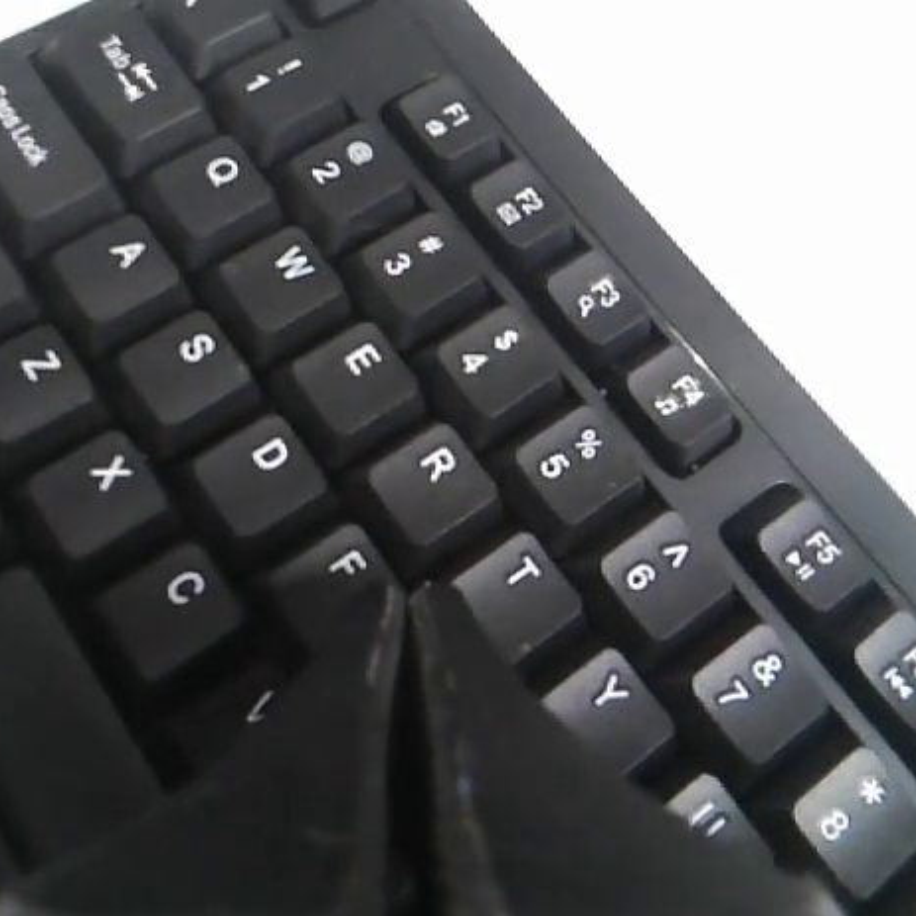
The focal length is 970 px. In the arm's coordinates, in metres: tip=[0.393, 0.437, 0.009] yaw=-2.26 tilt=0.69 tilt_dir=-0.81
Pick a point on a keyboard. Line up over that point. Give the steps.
Keyboard: at (177, 315)
Spot straight below the gripper: (402, 710)
Error right in the picture ≈ -0.033 m
Error up in the picture ≈ 0.054 m
Picture right, in the arm's axes = (cos(yaw), sin(yaw)) = (cos(-2.26), sin(-2.26)) = (-0.636, -0.772)
Picture up, in the arm's axes = (-sin(yaw), cos(yaw)) = (0.772, -0.636)
Move = error right · picture right + error up · picture up = -0.033 · (-0.636, -0.772) + 0.054 · (0.772, -0.636) = (0.063, -0.009) m
Target = tip + move = (0.393, 0.437) + (0.063, -0.009) = (0.456, 0.428) m
Length of the move = √(0.063² + (-0.009)²) = 0.064 m
Lined up to begin with (within 0.02 m)? 0.064 ≥ 0.02, so no
